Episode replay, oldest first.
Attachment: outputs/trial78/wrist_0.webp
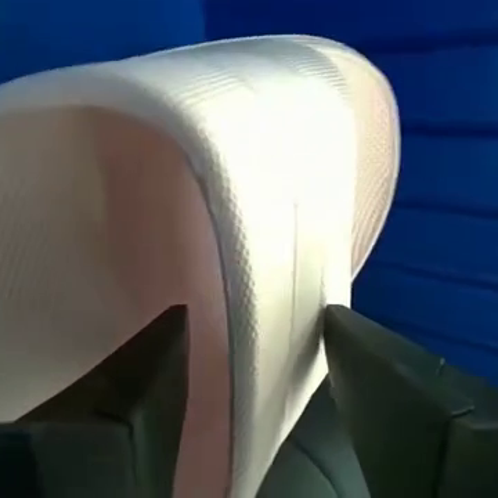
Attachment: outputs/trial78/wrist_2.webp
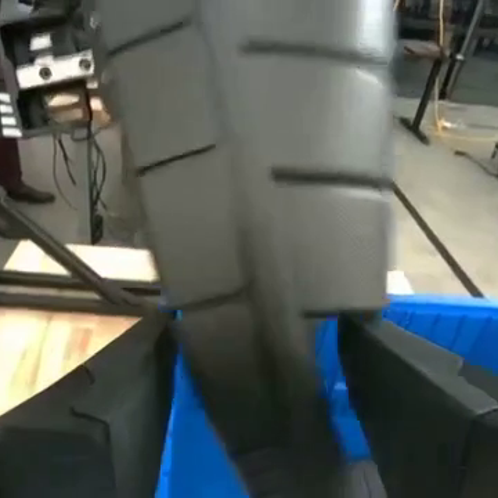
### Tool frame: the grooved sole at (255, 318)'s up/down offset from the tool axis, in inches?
Go 0.5 inches up.

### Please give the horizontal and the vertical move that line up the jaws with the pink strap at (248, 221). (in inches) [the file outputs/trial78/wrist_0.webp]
Just 0.2 inches left and 1.2 inches up.

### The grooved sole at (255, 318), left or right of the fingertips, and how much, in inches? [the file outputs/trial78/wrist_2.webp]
My estimate is 0.2 inches left.

